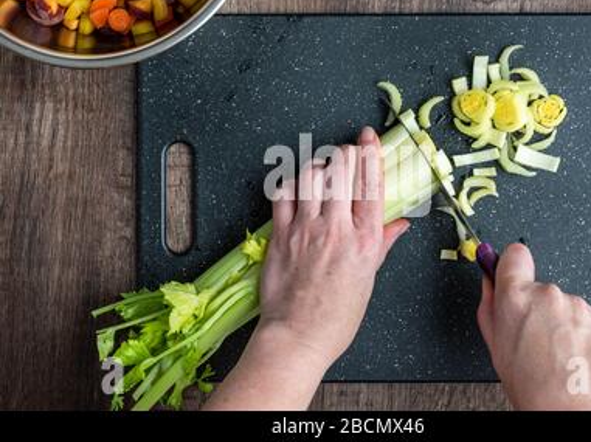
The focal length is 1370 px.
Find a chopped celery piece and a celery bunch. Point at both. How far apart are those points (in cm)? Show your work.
Chopped celery piece: at (537, 158), depth ~ 103.4 cm
Celery bunch: at (219, 300), depth ~ 100.9 cm
Difference in the image plane ~ 26.0 cm
Depth difference = 103.4 - 100.9 = 2.5 cm
Total distance = sqrt(difference in the image plane**2 + depth difference**2) = sqrt(26.0**2 + 2.5**2) = 26.1 cm
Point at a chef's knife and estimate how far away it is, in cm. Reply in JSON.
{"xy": [453, 205], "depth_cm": 102.8}
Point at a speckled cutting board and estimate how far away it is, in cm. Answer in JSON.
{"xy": [334, 104], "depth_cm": 104.1}
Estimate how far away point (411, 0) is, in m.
1.044
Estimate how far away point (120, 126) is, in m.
1.045
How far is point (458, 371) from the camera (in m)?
1.044
